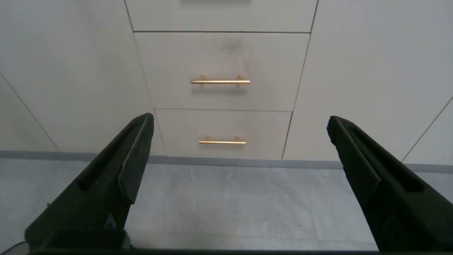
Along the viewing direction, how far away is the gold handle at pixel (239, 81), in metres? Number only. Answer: 0.581
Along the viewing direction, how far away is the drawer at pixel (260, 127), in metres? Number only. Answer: 0.723
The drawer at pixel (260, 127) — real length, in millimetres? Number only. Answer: 405
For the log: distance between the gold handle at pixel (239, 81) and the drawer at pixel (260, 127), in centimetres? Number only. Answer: 19.6
